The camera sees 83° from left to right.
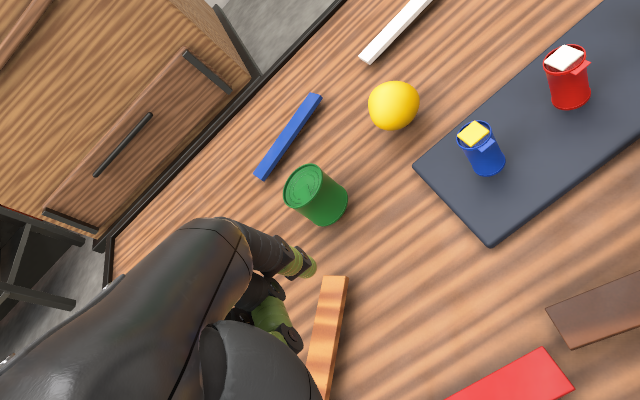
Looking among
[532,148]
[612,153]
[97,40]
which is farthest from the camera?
[97,40]

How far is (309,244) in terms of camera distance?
46.2 cm

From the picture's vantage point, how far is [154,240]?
71.7 centimetres

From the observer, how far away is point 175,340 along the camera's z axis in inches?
3.19

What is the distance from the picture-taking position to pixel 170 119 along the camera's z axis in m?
1.58

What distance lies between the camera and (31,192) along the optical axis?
1606mm

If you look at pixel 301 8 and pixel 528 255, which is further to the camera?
pixel 301 8

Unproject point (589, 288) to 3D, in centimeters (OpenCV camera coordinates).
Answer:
(20.0, 6.6, 27.1)

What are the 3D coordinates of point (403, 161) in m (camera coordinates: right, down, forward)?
(0.099, -0.045, 0.431)

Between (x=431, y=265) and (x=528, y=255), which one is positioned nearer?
(x=528, y=255)

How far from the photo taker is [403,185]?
1.363 feet

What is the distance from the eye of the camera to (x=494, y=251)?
0.32 meters

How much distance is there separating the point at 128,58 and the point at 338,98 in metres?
1.21

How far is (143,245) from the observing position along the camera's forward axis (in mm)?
736

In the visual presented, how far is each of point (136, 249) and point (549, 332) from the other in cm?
72.3

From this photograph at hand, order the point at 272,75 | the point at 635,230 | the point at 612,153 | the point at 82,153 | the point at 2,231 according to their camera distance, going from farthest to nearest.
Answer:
1. the point at 2,231
2. the point at 82,153
3. the point at 272,75
4. the point at 612,153
5. the point at 635,230

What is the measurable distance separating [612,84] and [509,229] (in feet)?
0.51

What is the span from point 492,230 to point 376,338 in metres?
0.15

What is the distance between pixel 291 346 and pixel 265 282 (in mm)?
34

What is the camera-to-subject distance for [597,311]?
0.25 m

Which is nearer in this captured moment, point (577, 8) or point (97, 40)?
point (577, 8)

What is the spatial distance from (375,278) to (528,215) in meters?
0.16

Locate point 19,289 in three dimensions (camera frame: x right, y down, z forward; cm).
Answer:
(-212.5, 63.3, 258.3)
